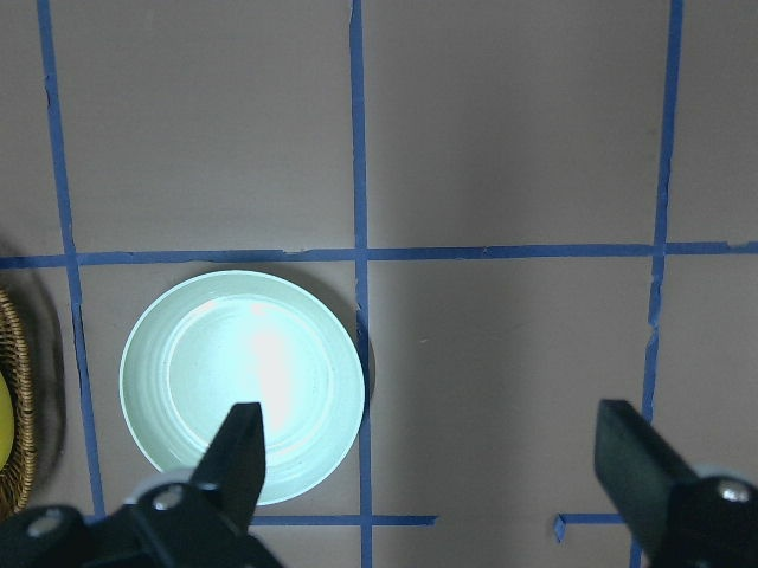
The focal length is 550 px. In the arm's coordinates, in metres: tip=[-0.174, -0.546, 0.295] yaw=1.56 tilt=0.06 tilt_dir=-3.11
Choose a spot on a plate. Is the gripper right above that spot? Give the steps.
Plate: pixel (232, 336)
Spot straight below the gripper: (411, 276)
Offset right in the picture ≈ -0.147 m
Offset up in the picture ≈ -0.049 m
Picture right, in the arm's axes = (cos(yaw), sin(yaw)) = (cos(1.56), sin(1.56)) = (0.011, 1.000)
Picture up, in the arm's axes = (-sin(yaw), cos(yaw)) = (-1.000, 0.011)
Move = offset right * picture right + offset up * picture up = -0.147 * (0.011, 1.000) + (-0.049) * (-1.000, 0.011) = (0.047, -0.148) m
Target = tip + move = (-0.174, -0.546) + (0.047, -0.148) = (-0.127, -0.694) m
Length of the move = sqrt(0.047^2 + (-0.148)^2) = 0.155 m
Lined up (within 0.02 m)? 0.155 >= 0.02, so no
